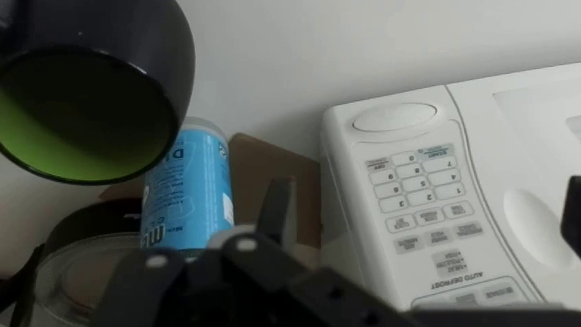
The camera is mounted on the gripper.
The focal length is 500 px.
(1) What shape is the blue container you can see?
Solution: Cylindrical
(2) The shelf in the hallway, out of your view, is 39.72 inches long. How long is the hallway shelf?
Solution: The hallway shelf is 39.72 inches long.
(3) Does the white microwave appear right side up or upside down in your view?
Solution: The microwave appears upside down in my view.
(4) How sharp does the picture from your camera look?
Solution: Somewhat soft and blurry
(5) What's the camera's distance to point (214, 267) (inches)? Number only.
Solution: 4.6
(6) Please verify whether the lens is less than 6 inches from the control panel at (432, 192).
Solution: Nope
(7) how far away is the spot at (548, 151) from the camera in this shot
Give it in inches. Number only.
Solution: 13.1
(8) Give the depth of point (54, 102) relative to the camera. Give it in inches. Number only.
Solution: 10.2
